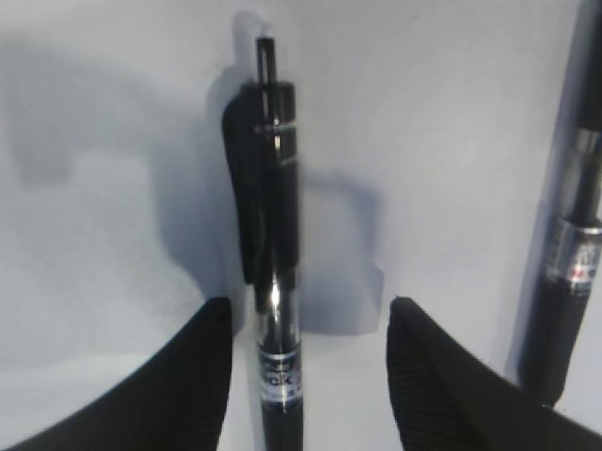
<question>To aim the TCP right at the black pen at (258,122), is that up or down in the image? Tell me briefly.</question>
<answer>Up.</answer>
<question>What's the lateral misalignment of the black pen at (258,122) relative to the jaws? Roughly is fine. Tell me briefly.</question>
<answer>0.01 metres left, roughly.</answer>
